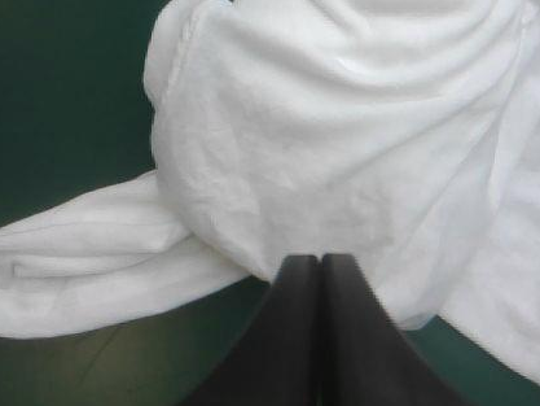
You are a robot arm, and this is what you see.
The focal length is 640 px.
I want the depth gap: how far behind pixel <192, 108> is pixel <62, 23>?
My estimate is 8 centimeters.
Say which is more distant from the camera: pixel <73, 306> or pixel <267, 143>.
Pixel <73, 306>, by depth.
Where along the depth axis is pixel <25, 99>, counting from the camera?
Looks like 28 centimeters.
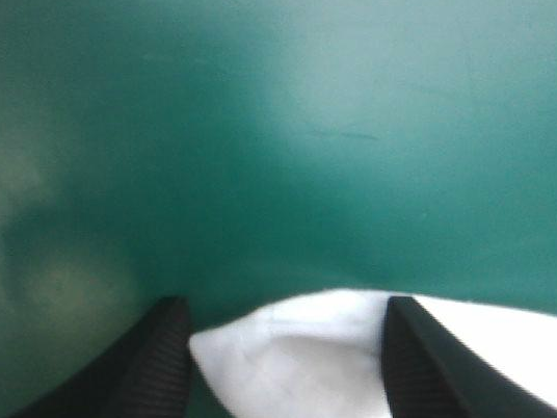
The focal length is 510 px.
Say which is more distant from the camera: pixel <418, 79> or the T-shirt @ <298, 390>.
The T-shirt @ <298, 390>, by depth.
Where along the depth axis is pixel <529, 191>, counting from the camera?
Looks like 11 centimeters.
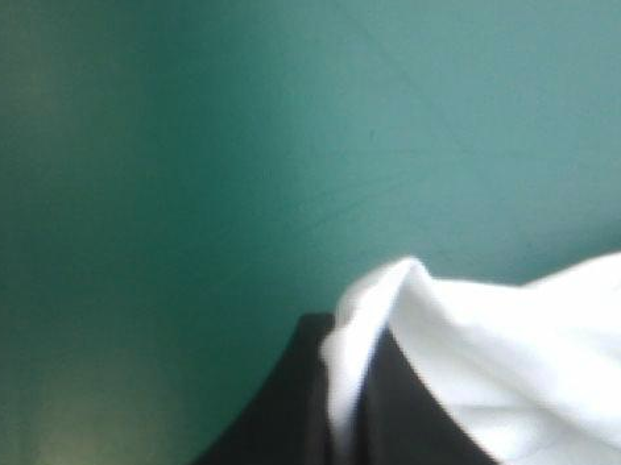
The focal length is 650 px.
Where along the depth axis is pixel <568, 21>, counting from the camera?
Looks like 34 centimeters.
